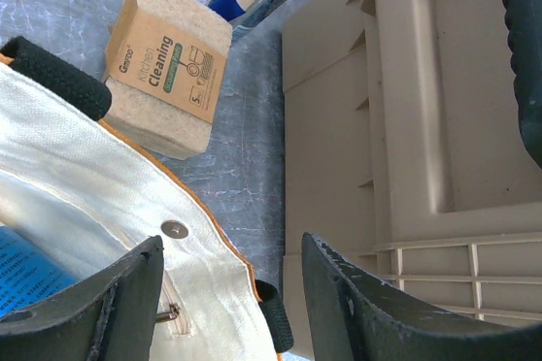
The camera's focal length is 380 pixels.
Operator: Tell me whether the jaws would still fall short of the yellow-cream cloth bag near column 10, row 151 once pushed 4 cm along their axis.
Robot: nope
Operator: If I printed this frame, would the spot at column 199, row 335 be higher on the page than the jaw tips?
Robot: nope
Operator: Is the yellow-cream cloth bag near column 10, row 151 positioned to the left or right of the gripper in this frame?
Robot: left
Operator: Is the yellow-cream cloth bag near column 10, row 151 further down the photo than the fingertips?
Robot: nope
